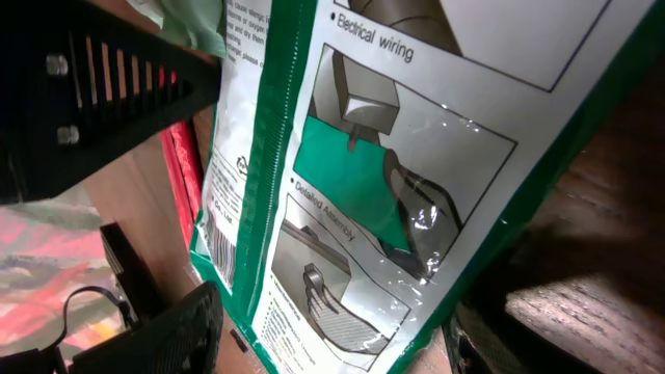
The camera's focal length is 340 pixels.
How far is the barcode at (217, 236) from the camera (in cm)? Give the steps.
Real size ≈ 3.5 cm
Edges: (209, 210), (232, 279)
Apparent size = sqrt((232 - 209)^2 + (279 - 210)^2) = 73 px
Depth = focal length * real size / apparent size = 340 * 3.5 / 73 = 16.3 cm
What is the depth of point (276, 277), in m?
0.134
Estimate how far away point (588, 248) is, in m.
0.067
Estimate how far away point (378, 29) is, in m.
0.078
